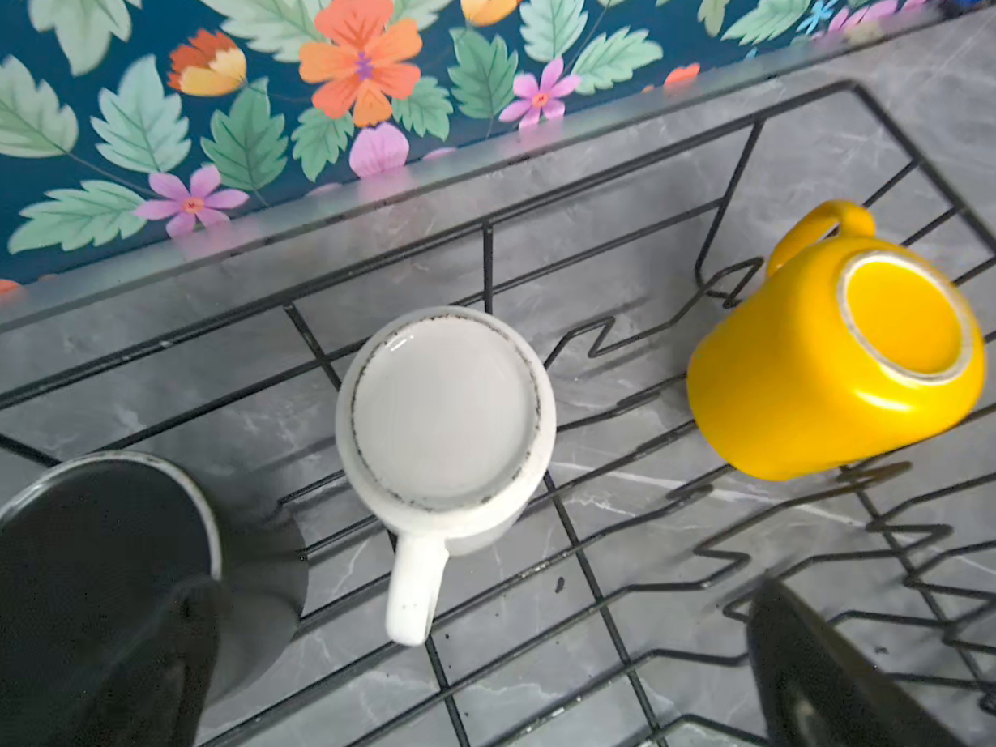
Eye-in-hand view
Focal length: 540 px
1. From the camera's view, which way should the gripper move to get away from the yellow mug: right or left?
Left.
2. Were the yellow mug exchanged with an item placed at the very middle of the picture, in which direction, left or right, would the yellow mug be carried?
Left.
